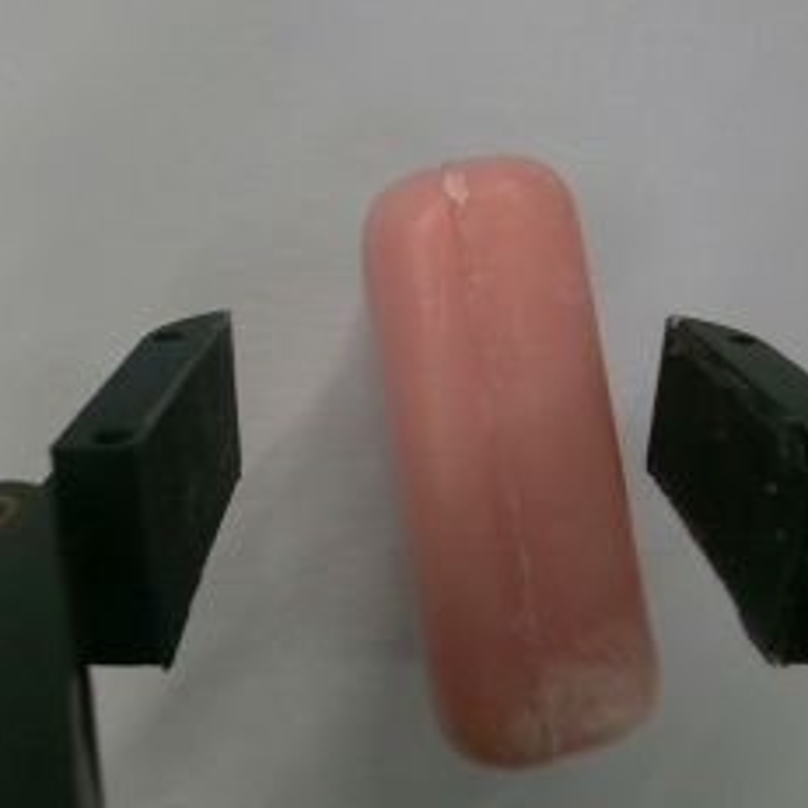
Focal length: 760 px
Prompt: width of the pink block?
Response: 1.2 inches

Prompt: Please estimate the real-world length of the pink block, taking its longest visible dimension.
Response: 3.0 inches

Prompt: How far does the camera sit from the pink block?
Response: 3.7 inches

